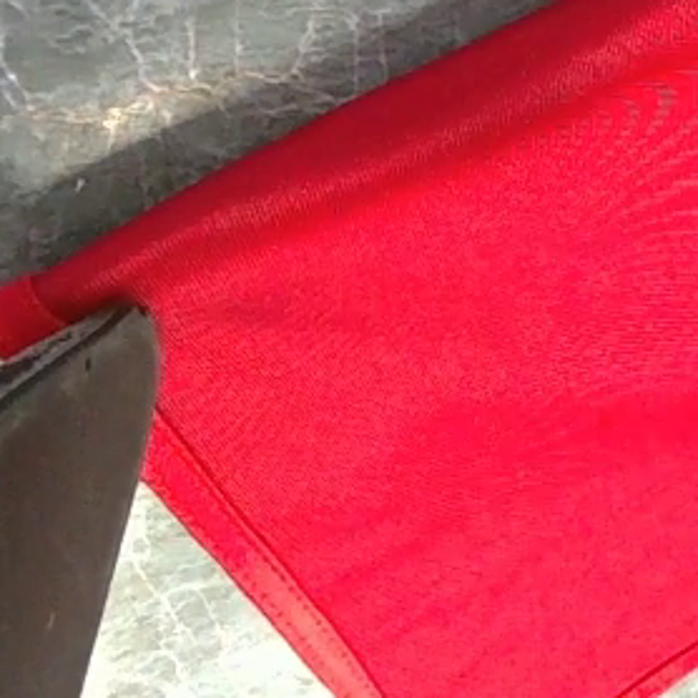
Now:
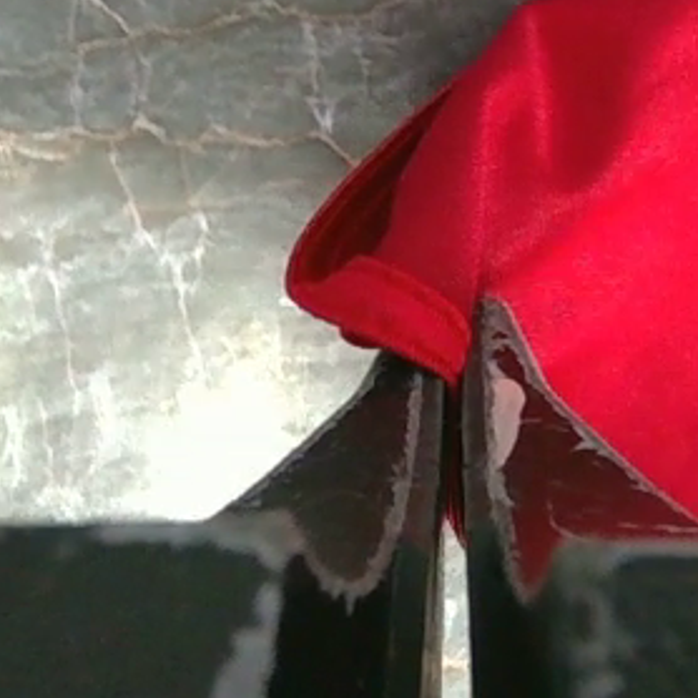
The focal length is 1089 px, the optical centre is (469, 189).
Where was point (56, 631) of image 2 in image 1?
on the gripper
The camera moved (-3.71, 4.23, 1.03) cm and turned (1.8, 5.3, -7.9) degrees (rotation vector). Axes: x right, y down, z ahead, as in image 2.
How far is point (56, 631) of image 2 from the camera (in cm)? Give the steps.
In image 1: it moves with the camera, so can't triangulate
Depth ≈ 3.2 cm
